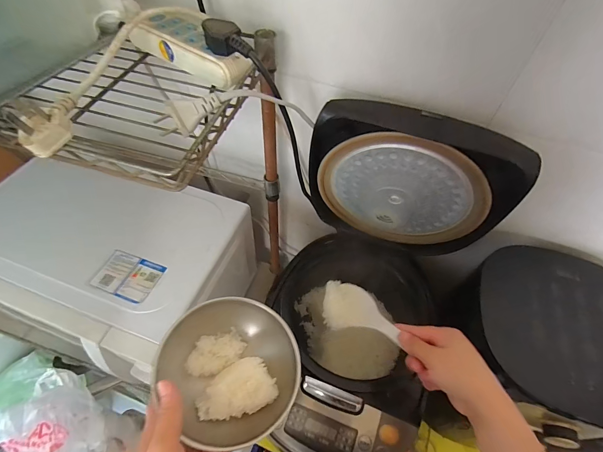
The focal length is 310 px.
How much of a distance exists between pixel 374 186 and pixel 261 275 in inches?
16.34

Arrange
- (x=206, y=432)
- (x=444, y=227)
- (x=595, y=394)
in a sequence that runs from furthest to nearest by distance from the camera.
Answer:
1. (x=444, y=227)
2. (x=595, y=394)
3. (x=206, y=432)

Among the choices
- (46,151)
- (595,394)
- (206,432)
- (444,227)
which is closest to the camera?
(46,151)

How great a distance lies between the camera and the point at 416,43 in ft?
1.21

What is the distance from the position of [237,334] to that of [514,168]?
0.36 m

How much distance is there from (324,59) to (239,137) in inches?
10.22

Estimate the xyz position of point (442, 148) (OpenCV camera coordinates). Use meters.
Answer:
(0.159, -0.087, 0.361)

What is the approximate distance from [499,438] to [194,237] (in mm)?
463

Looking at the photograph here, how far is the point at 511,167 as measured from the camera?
13.29 inches

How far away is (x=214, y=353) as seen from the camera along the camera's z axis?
1.149 ft

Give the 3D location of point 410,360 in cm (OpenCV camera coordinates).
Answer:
(12.7, 15.9, 36.3)

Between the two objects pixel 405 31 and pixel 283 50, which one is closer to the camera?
pixel 405 31

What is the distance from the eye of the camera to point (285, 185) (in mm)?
626

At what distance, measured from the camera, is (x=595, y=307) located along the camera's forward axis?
40.4 centimetres

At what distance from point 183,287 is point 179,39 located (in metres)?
0.32

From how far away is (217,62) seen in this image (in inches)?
12.46

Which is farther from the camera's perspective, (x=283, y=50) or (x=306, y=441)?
(x=283, y=50)

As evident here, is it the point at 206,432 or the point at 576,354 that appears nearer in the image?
the point at 206,432

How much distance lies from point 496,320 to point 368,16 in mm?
399

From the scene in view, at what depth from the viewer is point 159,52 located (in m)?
0.35

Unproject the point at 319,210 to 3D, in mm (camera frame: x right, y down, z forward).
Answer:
(31, -26, 557)

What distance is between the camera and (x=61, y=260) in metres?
0.50

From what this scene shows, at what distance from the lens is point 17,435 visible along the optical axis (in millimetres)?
463
